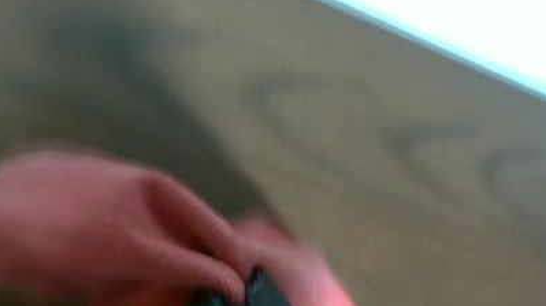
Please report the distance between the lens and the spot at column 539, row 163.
That's 0.40 meters.
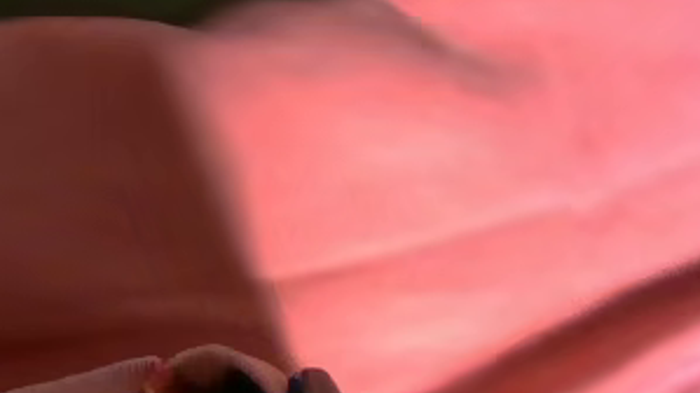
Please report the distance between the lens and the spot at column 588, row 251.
That's 0.21 meters.
